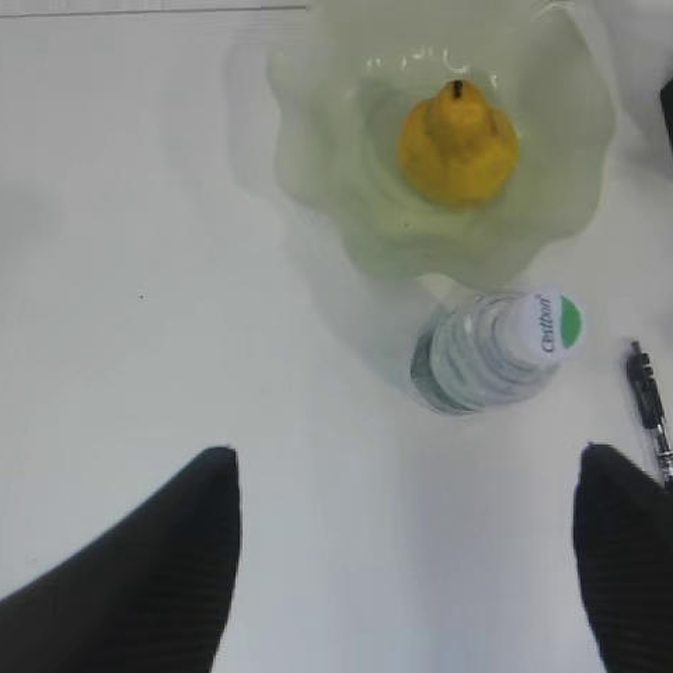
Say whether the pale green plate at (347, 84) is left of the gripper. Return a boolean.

true

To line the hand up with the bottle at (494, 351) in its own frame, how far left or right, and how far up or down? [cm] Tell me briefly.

Go 3.9 cm right and 5.1 cm down.

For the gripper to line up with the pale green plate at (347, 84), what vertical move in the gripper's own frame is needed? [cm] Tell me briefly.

A correction of 4.9 cm up.

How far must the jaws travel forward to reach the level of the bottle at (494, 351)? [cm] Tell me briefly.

17.4 cm from the fingertips.

